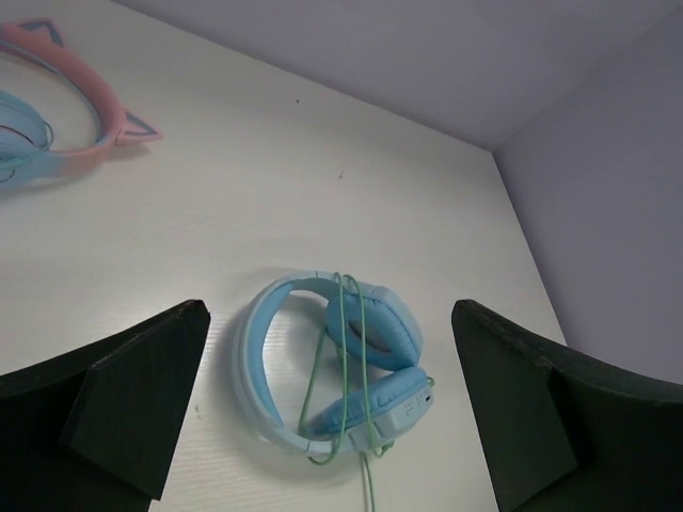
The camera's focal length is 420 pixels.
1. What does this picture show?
A robot gripper's two dark fingers are positioned over a white surface with a light blue pair of headphones and a partly visible pink and blue pair.
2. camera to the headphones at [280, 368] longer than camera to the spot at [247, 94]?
No.
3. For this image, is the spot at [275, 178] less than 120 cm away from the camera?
Yes.
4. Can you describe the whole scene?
Light blue headphones with a green cord wrapped around them lie on a white surface, between two dark gripper fingers at the bottom of the view. Another pair, pink and blue with pointed cat ears, is partly visible at the upper left. Plain greyish walls meet in a corner behind the surface.
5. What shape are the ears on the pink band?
They are triangular.
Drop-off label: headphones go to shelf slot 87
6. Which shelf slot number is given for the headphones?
Slot 87
